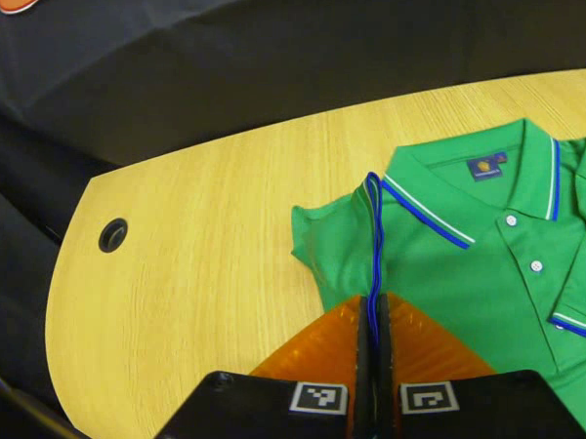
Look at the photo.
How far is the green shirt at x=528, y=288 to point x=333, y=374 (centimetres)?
They're about 16.4 centimetres apart.
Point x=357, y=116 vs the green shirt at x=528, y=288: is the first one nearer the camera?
No.
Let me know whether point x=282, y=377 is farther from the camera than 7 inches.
No.
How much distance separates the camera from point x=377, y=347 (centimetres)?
About 10.5 centimetres from the camera.
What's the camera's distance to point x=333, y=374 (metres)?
0.087 metres or so.
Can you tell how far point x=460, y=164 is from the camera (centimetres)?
23.7 centimetres.
